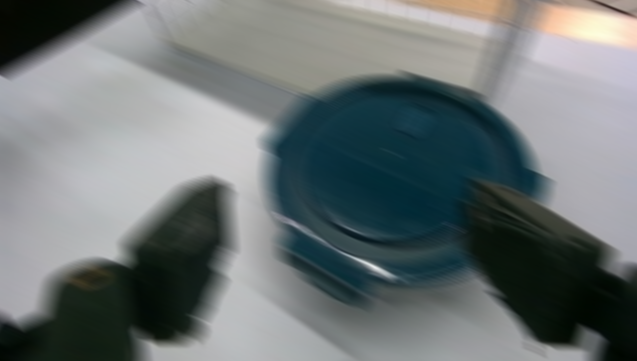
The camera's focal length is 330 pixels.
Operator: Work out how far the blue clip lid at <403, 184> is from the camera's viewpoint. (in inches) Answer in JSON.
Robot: {"answer_in": 7.0}
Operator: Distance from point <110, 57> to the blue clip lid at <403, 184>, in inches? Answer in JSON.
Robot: {"answer_in": 17.5}
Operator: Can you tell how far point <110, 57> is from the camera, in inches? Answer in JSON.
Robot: {"answer_in": 17.0}
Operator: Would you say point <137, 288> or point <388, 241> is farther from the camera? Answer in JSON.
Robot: {"answer": "point <388, 241>"}
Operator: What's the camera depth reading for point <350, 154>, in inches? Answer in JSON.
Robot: {"answer_in": 7.7}
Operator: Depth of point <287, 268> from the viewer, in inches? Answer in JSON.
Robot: {"answer_in": 9.2}
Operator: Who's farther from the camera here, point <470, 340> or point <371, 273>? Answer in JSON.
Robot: {"answer": "point <470, 340>"}
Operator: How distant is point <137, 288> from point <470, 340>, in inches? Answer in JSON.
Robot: {"answer_in": 7.6}
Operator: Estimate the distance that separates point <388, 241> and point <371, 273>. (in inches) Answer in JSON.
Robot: {"answer_in": 0.7}
